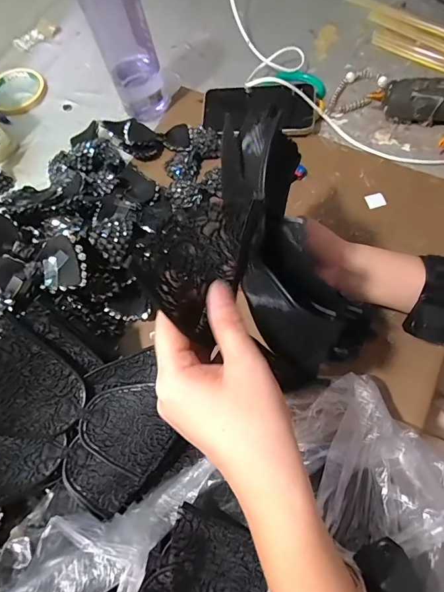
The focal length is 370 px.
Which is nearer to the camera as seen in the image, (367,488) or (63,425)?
(367,488)

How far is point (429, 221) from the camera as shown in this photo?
1.460 ft

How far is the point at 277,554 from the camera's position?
192 mm

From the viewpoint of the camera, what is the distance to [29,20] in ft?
2.24

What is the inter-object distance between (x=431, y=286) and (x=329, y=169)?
22.8 centimetres

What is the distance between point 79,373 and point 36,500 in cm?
13.5

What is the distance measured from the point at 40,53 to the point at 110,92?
176 millimetres

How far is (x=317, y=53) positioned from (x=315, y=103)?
0.13m

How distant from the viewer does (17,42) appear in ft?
2.24

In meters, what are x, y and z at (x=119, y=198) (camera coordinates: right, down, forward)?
(-0.119, -0.114, 0.464)

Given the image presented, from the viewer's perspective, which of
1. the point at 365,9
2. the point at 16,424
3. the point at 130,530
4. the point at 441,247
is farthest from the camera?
the point at 365,9

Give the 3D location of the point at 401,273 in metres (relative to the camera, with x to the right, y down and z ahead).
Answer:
(0.184, -0.021, 0.362)

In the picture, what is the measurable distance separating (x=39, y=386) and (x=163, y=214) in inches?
8.99

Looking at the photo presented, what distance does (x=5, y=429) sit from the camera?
13.16 inches

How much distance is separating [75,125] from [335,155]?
389mm

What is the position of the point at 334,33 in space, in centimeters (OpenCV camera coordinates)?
(18.2, -41.4, 60.0)

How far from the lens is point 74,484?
13.34 inches

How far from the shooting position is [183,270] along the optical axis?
0.25m

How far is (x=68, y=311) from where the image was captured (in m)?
0.41

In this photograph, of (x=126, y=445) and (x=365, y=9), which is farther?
(x=365, y=9)

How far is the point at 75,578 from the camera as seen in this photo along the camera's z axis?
277mm

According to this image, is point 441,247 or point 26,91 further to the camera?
point 26,91

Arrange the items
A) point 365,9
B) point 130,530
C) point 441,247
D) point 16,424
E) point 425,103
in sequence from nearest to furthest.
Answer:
1. point 130,530
2. point 16,424
3. point 441,247
4. point 425,103
5. point 365,9
